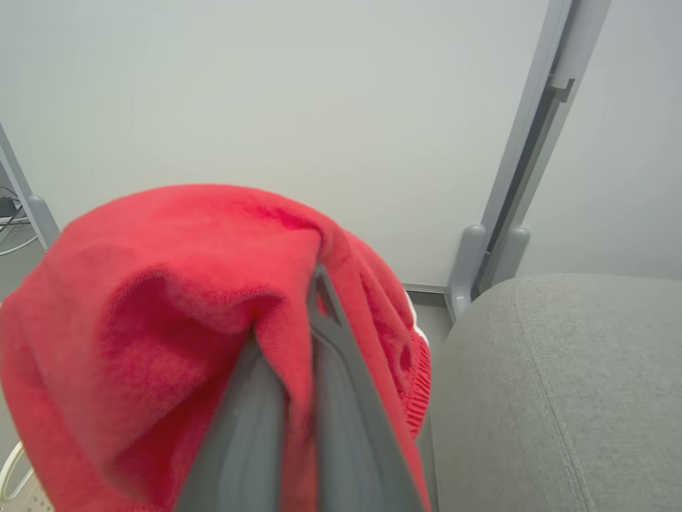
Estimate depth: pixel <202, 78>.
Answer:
54.2 cm
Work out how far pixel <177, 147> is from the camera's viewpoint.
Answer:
61.5 cm
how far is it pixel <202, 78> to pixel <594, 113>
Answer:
61.6 cm
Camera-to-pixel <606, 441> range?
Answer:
25.1 cm
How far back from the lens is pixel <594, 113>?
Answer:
55.0 cm
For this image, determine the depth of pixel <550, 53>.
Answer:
50.9 cm
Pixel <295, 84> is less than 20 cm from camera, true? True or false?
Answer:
False
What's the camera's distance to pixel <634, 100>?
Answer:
53.3 cm
